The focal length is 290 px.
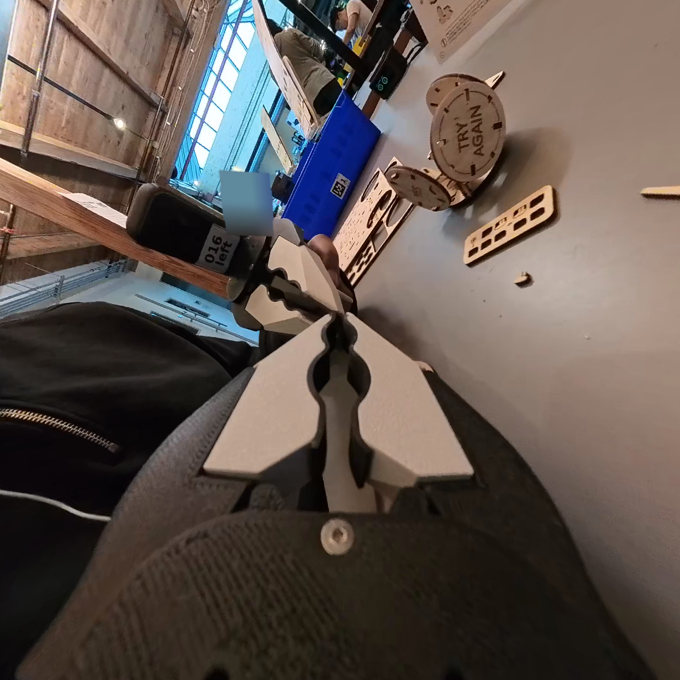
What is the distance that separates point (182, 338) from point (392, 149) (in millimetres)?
428

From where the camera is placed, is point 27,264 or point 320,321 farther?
point 27,264

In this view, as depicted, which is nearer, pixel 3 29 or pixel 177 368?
pixel 177 368

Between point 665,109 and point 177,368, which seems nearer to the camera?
point 665,109

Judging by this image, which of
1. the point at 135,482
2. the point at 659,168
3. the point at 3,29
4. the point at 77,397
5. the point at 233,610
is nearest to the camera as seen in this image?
the point at 233,610

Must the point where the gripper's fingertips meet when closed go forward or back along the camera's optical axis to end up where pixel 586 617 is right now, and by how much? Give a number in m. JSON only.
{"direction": "back", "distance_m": 0.108}

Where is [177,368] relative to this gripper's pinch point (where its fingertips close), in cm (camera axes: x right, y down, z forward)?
(-18.4, 4.7, 17.2)

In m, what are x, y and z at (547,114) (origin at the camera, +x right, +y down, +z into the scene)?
(0.131, -0.142, 0.179)

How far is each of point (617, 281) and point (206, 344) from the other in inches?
16.23

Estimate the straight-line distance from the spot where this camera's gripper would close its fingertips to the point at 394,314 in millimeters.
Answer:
107

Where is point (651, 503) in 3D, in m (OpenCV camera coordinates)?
(0.087, 0.046, 0.080)

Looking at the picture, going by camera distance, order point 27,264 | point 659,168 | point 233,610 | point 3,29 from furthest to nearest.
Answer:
point 27,264, point 3,29, point 659,168, point 233,610

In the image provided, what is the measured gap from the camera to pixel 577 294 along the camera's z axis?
120mm

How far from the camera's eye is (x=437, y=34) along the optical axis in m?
0.330

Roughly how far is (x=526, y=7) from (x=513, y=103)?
5.28 inches

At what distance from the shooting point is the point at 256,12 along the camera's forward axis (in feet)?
3.529

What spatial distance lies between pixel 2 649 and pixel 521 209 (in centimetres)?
36.5

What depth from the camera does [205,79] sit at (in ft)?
16.082

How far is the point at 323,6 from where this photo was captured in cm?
434.3

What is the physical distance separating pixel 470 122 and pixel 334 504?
27.4 cm

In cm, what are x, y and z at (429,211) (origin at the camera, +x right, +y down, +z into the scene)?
(8.3, -11.9, 26.6)

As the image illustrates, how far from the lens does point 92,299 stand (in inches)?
158.70

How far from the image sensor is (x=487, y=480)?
0.206 feet

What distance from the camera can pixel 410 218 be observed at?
0.977 feet

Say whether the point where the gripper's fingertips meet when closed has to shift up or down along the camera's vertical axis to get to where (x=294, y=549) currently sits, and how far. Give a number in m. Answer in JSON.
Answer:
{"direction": "down", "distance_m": 0.050}

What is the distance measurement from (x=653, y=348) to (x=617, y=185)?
0.258 feet

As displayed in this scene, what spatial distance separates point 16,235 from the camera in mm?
3324
